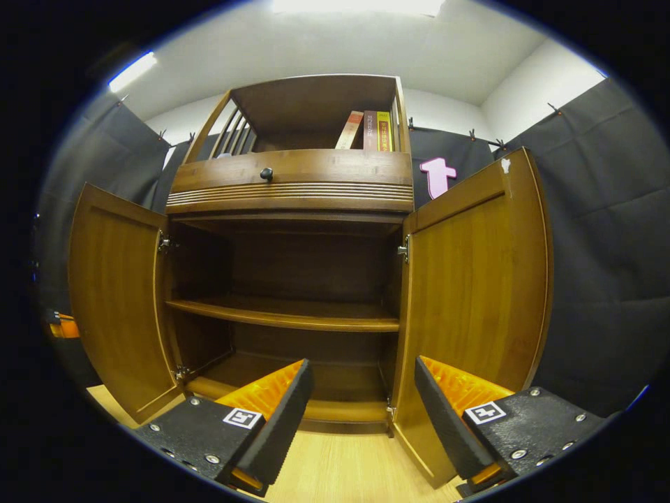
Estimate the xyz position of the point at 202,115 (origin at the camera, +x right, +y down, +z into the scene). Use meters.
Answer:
(-1.082, -1.215, 1.225)

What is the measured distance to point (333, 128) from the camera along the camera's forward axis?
806 mm

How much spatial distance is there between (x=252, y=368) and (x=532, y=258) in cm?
73.5

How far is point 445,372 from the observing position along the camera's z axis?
0.10 meters

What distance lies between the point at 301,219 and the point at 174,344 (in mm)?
462

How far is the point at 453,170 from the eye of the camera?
0.83 meters

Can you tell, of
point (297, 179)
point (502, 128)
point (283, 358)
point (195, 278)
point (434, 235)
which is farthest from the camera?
point (502, 128)

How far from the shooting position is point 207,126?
513 mm

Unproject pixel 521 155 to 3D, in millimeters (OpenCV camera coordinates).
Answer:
(139, -86, 111)

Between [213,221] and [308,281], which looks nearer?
[213,221]

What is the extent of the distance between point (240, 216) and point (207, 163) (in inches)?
7.82

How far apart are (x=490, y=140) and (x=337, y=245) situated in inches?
44.51

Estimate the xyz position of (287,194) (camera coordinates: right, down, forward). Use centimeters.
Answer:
(-8.9, -11.8, 39.4)

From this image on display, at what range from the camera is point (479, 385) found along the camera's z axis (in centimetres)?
7.7

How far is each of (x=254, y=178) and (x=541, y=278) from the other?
1.529 feet

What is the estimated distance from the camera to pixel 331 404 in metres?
0.42

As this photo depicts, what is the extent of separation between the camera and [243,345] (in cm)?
71.7

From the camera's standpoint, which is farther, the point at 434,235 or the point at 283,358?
the point at 283,358

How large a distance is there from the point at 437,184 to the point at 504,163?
771 millimetres

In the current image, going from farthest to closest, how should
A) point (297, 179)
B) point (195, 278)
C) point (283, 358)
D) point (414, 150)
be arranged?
point (414, 150) > point (283, 358) > point (195, 278) > point (297, 179)

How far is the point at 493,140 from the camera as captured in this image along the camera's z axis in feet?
2.96

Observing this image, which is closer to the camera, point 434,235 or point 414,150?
point 434,235

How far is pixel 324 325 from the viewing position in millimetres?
377
